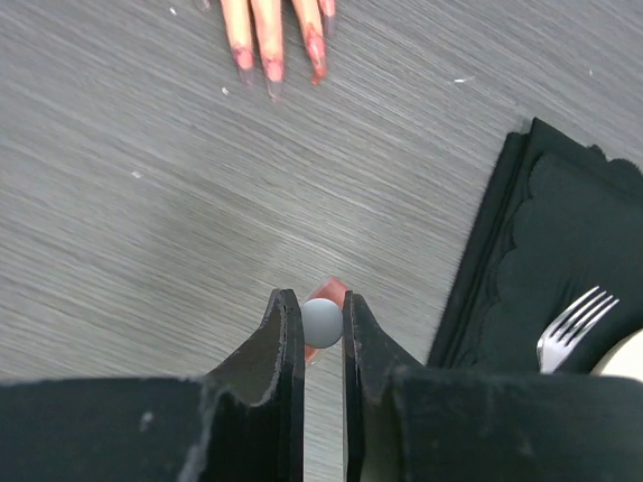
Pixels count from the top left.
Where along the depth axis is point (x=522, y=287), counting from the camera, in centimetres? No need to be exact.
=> 29 centimetres.
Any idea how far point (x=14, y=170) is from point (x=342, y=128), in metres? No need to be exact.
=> 0.19 metres.
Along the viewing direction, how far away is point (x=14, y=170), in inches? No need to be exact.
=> 10 inches.
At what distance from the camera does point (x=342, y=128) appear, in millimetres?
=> 285 millimetres.
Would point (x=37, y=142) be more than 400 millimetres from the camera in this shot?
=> No.
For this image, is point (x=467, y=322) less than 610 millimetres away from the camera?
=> Yes.
